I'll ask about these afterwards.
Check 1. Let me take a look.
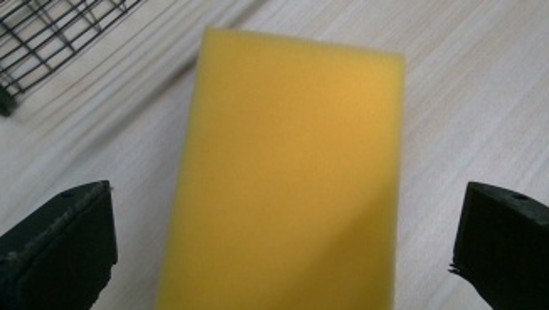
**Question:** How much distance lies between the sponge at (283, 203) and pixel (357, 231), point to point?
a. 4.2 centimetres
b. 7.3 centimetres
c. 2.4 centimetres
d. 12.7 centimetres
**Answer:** c

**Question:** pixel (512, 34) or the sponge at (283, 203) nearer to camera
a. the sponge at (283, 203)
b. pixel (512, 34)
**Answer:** a

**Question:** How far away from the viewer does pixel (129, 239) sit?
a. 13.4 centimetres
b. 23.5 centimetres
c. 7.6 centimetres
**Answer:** a

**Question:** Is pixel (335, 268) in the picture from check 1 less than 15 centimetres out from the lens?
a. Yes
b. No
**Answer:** a

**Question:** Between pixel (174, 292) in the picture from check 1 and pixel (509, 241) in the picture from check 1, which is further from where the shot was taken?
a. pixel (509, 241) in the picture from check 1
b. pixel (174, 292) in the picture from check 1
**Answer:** b

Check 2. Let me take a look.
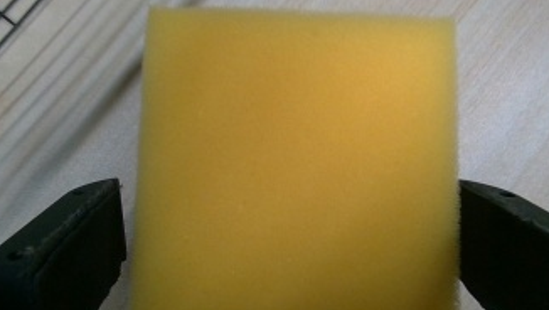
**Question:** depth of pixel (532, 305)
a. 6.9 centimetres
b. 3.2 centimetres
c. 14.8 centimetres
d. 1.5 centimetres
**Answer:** a

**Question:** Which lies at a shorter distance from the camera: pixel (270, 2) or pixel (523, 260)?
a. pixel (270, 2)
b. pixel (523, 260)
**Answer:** b

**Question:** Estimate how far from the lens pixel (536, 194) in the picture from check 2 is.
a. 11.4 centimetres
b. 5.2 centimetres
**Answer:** a

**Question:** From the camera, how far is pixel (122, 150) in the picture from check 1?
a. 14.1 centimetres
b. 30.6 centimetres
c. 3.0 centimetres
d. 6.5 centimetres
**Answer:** a

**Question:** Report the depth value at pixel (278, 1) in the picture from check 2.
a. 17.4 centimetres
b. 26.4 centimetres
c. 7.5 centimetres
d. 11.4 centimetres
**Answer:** d

